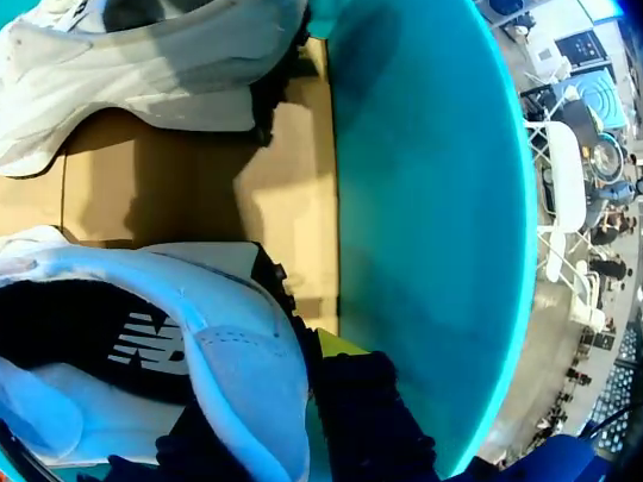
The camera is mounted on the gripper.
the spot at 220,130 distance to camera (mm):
140
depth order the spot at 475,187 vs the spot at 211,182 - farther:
spot at 211,182
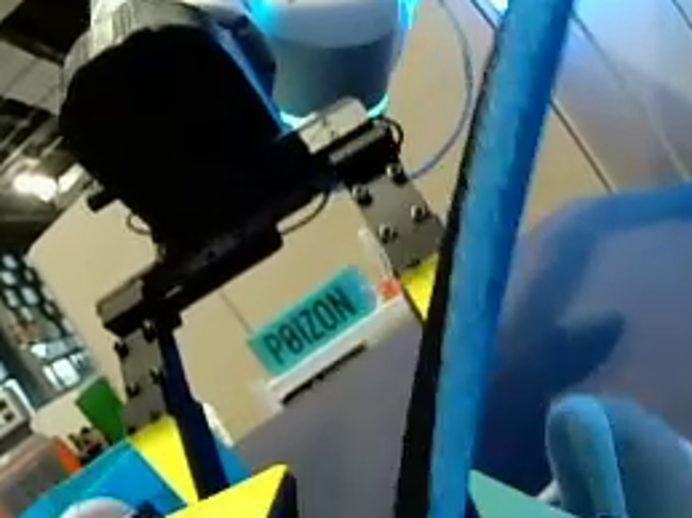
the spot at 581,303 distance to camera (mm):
499
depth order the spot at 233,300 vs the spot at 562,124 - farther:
spot at 233,300
